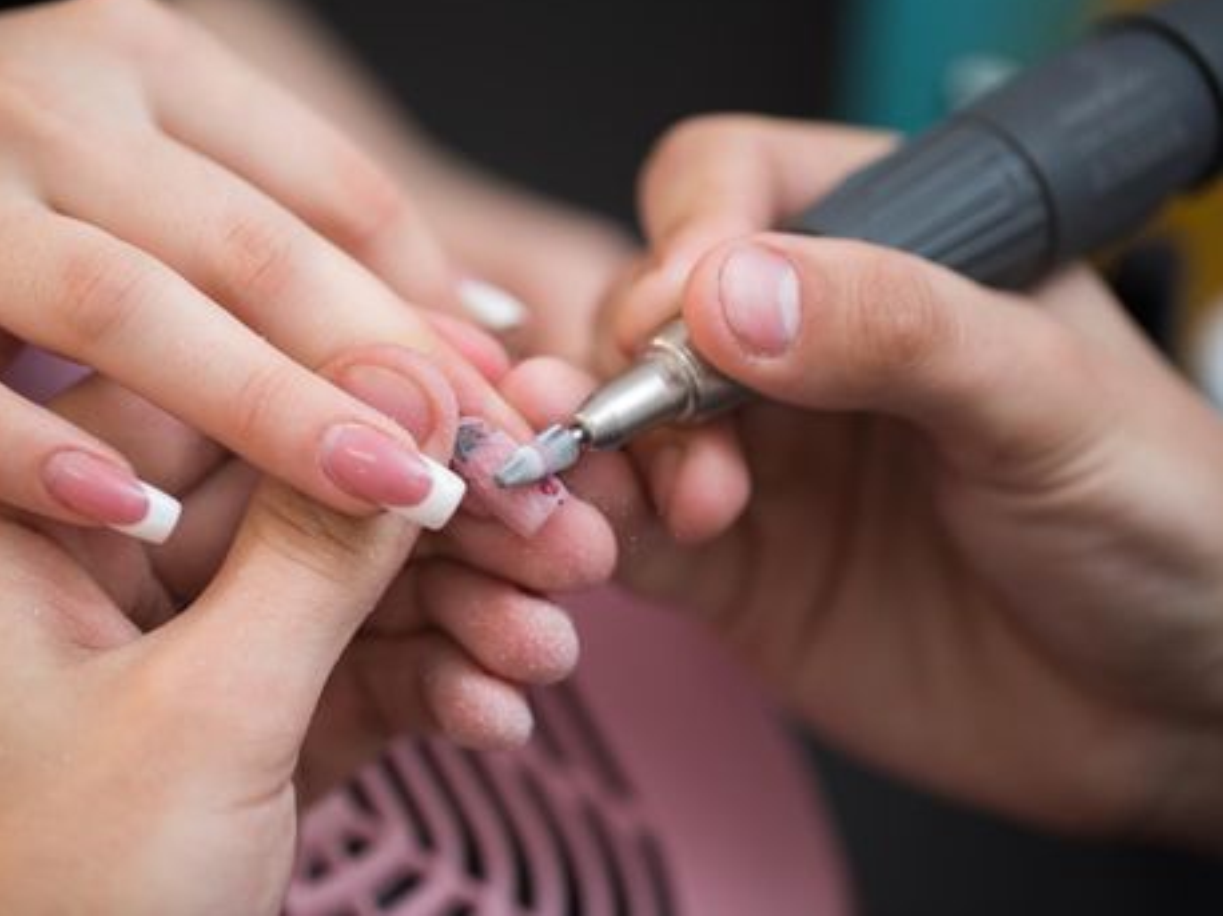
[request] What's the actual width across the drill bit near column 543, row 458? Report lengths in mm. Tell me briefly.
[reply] The drill bit near column 543, row 458: about 4 mm.
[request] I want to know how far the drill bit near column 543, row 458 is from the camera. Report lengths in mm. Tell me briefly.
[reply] Around 252 mm.
